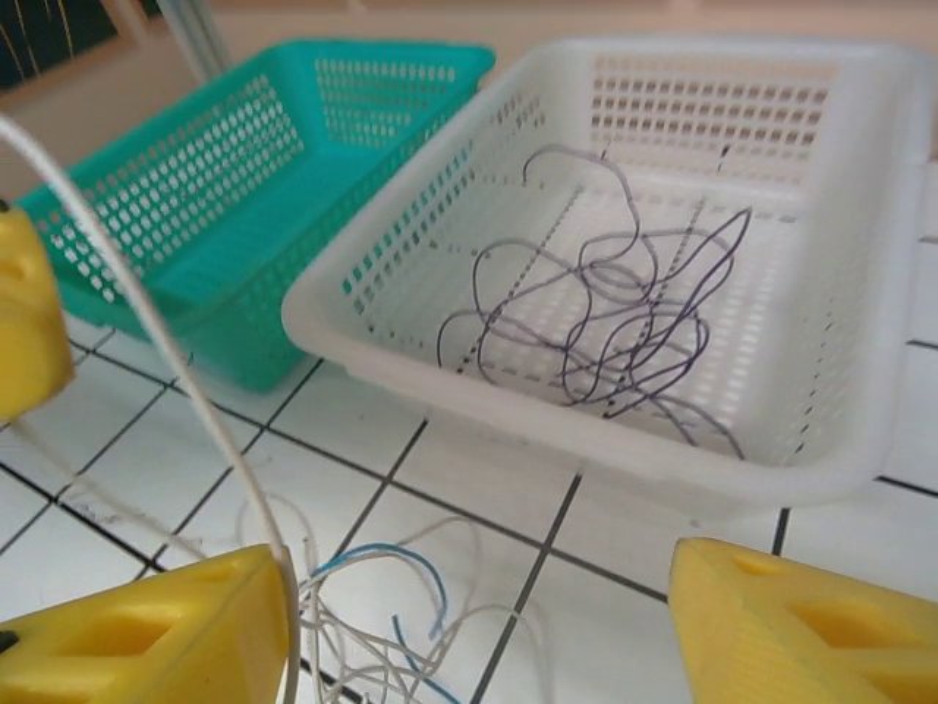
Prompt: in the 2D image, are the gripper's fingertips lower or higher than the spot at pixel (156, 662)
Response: The gripper's fingertips are higher in the 2D image.

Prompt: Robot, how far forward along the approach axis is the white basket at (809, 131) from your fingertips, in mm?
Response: 364 millimetres in the pointing direction.

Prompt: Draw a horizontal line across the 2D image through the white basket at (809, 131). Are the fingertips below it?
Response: Yes.

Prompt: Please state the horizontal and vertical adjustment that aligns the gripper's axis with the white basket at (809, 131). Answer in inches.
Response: Shift 9.3 inches right and 1.4 inches up.

